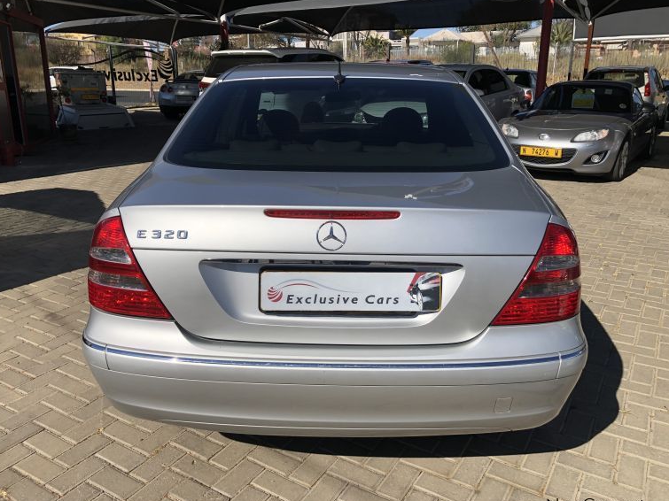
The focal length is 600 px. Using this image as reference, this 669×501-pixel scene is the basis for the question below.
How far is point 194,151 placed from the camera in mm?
2591

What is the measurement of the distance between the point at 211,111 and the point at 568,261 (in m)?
1.75

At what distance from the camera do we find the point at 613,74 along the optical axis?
15.1m

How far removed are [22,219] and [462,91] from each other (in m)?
5.56

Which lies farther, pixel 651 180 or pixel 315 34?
pixel 315 34

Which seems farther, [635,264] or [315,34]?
[315,34]

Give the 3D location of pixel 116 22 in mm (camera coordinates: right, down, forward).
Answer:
(-8278, -8663, 22627)

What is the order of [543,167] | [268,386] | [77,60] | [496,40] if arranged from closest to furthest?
[268,386]
[543,167]
[77,60]
[496,40]

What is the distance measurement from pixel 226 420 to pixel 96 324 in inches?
23.0

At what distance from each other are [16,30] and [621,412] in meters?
12.4

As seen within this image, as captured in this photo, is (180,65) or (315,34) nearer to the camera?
(315,34)

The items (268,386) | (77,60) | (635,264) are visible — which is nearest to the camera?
(268,386)

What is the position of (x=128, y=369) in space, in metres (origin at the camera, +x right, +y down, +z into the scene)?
(-0.71, 0.41, 2.04)

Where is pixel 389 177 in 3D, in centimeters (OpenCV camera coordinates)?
(21, -28, 227)

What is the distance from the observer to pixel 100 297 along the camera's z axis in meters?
2.13

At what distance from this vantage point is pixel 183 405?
207 centimetres

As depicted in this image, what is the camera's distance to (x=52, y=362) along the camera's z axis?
340 cm

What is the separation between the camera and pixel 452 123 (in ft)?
9.09

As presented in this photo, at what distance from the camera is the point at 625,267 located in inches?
201

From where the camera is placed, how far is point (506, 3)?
17884 mm

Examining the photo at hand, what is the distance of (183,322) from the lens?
2.03m

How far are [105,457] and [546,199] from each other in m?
2.12

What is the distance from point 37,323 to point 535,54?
3309cm
